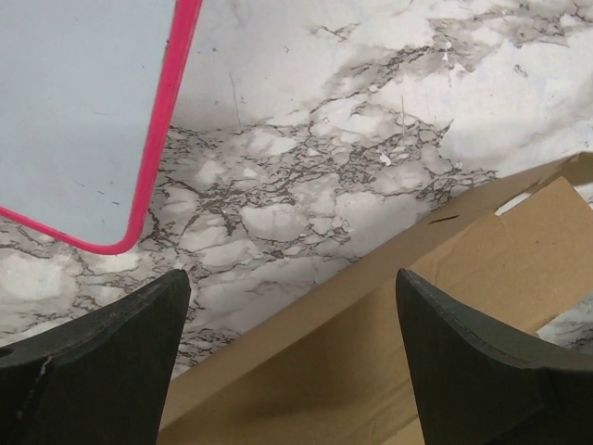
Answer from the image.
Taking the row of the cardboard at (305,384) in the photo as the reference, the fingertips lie above it.
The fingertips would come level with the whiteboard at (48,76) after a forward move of 4.3 cm.
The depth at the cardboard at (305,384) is 14.4 cm.
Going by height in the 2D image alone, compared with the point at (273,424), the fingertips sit higher.
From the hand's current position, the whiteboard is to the left.
